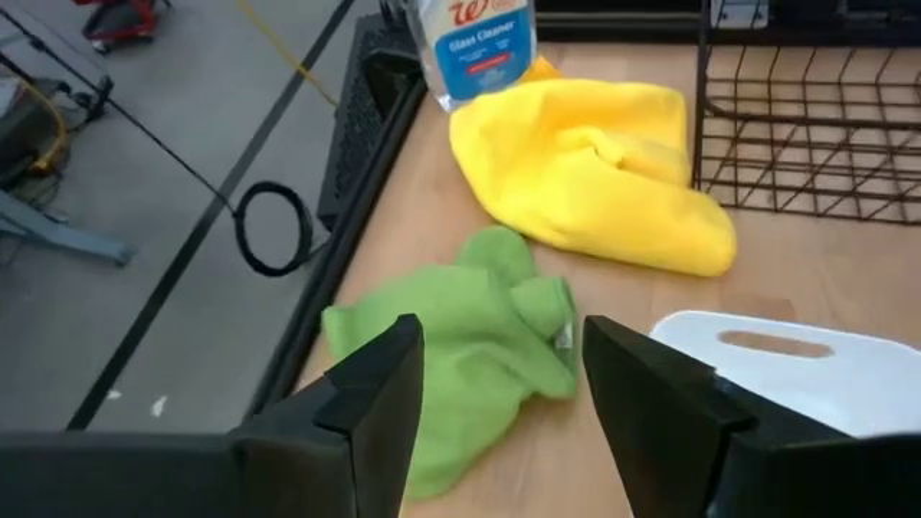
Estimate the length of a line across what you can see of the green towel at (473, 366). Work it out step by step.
Physical span ≈ 11.5 cm
Edges: (423, 270), (507, 429)
Span in the image = sqrt((507 - 423)^2 + (429 - 270)^2) = 180 px
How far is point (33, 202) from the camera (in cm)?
193.9
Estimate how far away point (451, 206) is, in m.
0.423
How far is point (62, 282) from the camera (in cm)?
165.7
